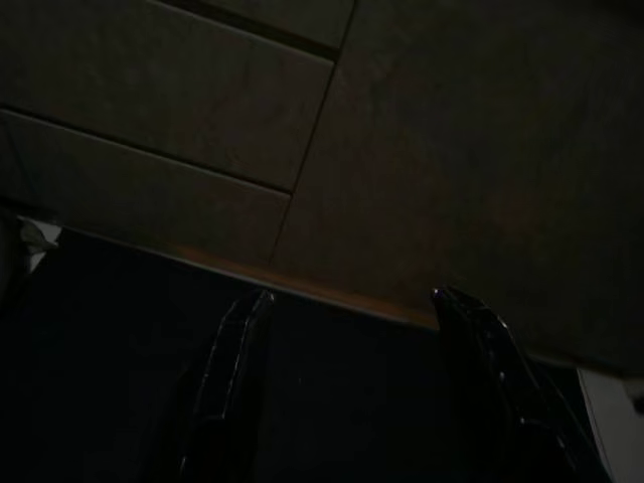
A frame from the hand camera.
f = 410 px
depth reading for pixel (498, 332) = 8 cm
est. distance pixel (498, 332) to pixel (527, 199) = 60 cm
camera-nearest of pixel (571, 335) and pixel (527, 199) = pixel (527, 199)
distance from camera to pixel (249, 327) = 9 cm
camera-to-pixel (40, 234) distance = 83 cm
